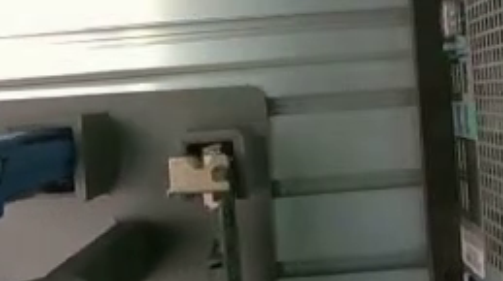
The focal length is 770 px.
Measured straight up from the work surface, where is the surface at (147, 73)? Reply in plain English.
It's 0.000 meters up.
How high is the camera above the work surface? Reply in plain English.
The camera is at 0.369 meters.
